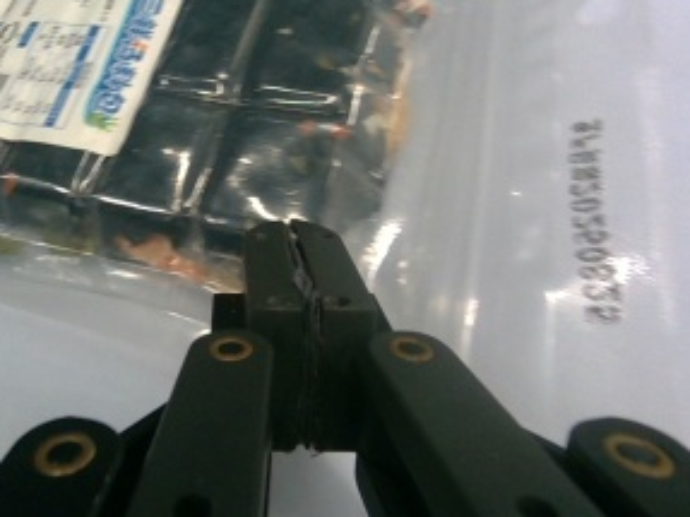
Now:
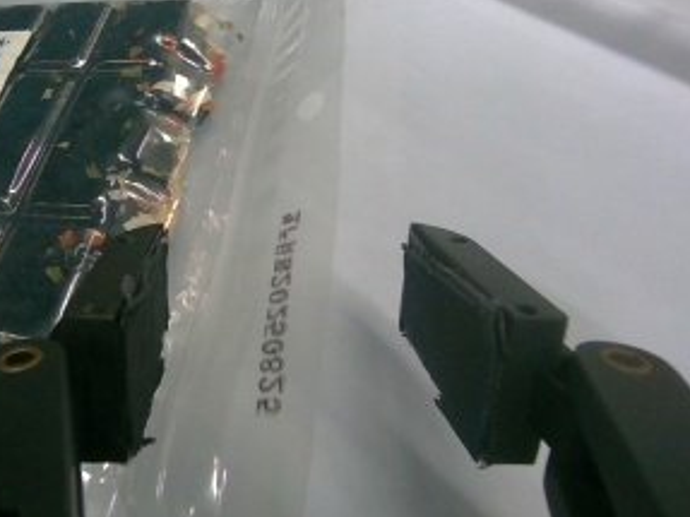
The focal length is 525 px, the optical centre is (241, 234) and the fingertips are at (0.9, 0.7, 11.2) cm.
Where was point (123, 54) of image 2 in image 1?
out of view
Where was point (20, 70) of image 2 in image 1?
out of view
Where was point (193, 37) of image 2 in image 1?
out of view
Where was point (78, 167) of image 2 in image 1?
[306, 56]
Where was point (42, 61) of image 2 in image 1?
out of view
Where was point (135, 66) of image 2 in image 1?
out of view
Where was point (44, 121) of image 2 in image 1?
[254, 5]
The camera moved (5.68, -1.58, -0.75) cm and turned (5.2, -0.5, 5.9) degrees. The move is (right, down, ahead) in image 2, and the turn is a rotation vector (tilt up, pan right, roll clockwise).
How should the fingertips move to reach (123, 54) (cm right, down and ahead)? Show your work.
Same point in image 1: out of view, so can't triangulate
Estimated depth ≈ 16.2 cm
Right of the camera = (x - centre x) * depth / focal length = (123 - 241) * 16.2 / 525 = -3.6 cm
Down from the camera = (y - centre y) * depth / focal length = (54 - 234) * 16.2 / 525 = -5.6 cm
Offset = (right, down, depth) - fingertips = (-3.6, -5.6, 16.2) - (0.9, 0.7, 11.2) = (-4.5, -6.3, 5.0) cm
Would the fingertips close on that exact spot? no
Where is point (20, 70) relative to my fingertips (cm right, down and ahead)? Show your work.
Same point in image 1: out of view, so can't triangulate
Estimated depth ≈ 16.6 cm
Right of the camera = (x - centre x) * depth / focal length = (20 - 241) * 16.6 / 525 = -7.0 cm
Down from the camera = (y - centre y) * depth / focal length = (70 - 234) * 16.6 / 525 = -5.2 cm
Offset = (right, down, depth) - fingertips = (-7.0, -5.2, 16.6) - (0.9, 0.7, 11.2) = (-7.9, -5.9, 5.4) cm
Would the fingertips close on that exact spot? no
